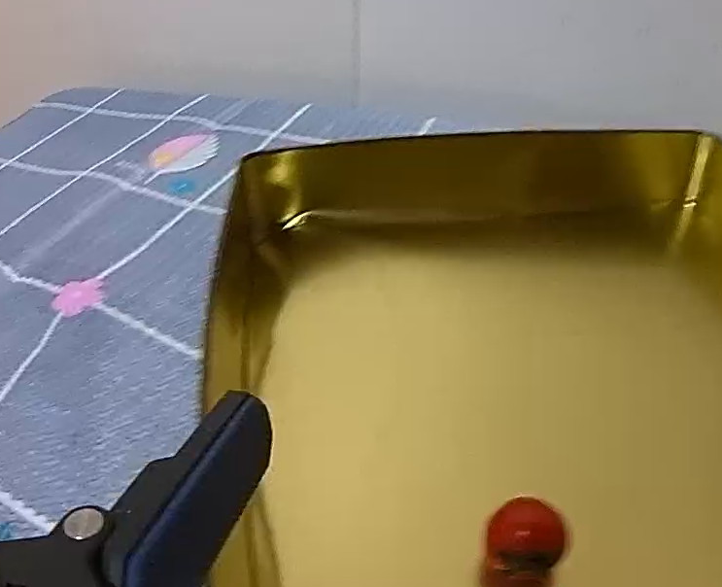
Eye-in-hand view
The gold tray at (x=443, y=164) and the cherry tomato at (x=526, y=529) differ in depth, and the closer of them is the cherry tomato.
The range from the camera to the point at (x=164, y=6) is 20.3 in.
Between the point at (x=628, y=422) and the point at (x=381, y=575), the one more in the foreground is the point at (x=381, y=575).
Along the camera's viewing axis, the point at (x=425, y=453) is 8.3 in out.
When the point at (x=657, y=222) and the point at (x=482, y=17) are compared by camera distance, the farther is the point at (x=482, y=17).
